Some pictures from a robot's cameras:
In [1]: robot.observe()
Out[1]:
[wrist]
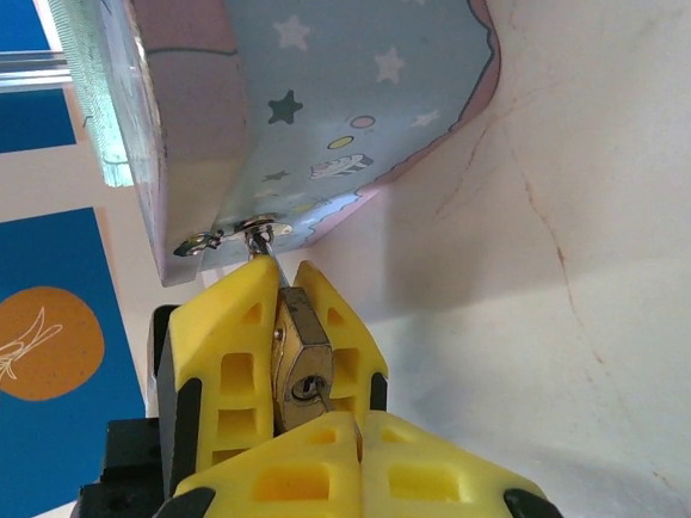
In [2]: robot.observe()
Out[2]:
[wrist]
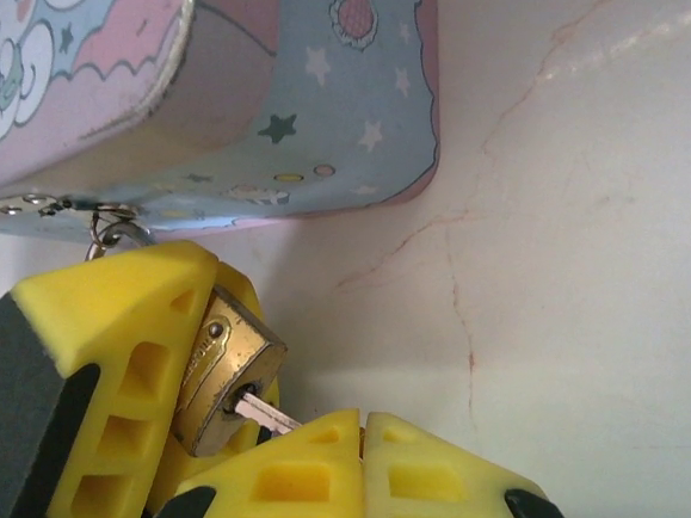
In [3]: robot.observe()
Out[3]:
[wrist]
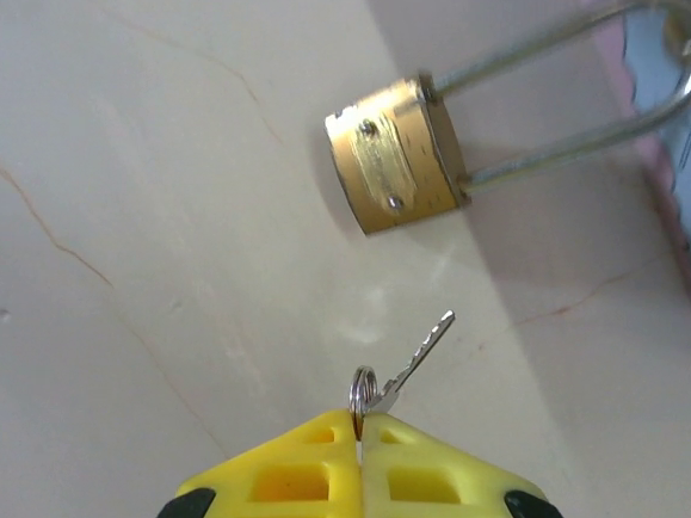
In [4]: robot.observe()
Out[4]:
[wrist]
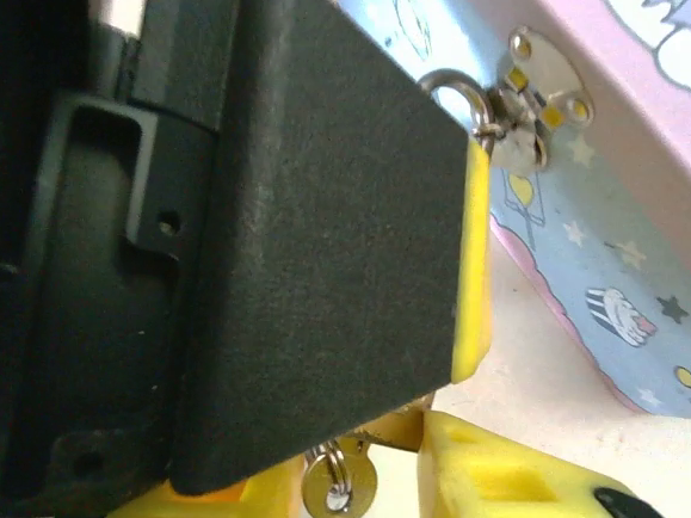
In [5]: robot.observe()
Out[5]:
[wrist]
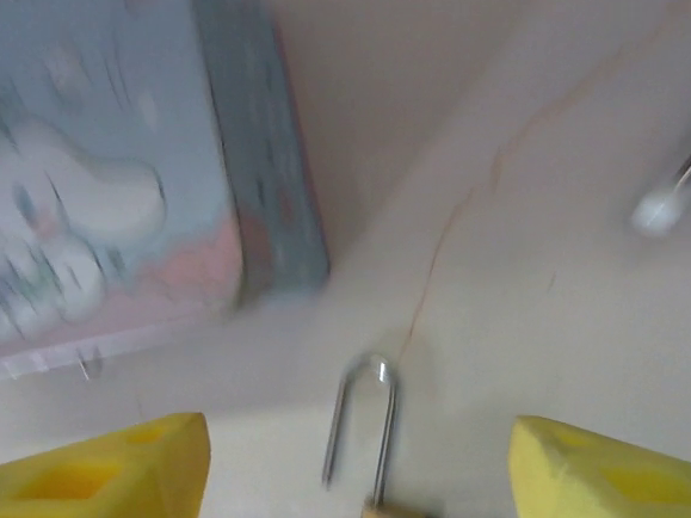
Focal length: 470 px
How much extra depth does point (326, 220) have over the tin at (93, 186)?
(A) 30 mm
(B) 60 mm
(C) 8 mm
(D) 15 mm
B
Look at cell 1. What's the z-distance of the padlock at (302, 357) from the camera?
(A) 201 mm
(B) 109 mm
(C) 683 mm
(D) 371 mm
B
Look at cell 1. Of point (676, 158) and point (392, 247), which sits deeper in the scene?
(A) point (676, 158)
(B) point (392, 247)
B
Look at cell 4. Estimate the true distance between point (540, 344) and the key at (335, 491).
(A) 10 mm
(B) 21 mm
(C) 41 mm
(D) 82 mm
D
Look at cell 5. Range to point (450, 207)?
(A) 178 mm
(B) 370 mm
A
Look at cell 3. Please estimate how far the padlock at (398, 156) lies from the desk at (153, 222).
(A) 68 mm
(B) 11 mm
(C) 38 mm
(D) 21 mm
A
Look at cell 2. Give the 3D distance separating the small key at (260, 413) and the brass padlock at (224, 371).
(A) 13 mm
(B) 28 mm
A
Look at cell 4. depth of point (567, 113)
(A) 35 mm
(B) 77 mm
B
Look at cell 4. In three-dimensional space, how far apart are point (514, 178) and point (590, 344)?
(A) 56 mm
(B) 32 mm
A
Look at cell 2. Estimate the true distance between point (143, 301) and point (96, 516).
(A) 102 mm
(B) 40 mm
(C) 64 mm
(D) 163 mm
B
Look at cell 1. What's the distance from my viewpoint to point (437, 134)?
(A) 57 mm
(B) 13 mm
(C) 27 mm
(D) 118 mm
D
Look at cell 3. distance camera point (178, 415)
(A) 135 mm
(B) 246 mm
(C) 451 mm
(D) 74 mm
A
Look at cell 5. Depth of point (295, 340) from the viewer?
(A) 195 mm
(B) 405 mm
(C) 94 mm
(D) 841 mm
A
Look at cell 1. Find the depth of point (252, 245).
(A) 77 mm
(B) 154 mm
B
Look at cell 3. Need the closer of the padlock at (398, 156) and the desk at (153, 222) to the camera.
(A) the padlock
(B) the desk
A
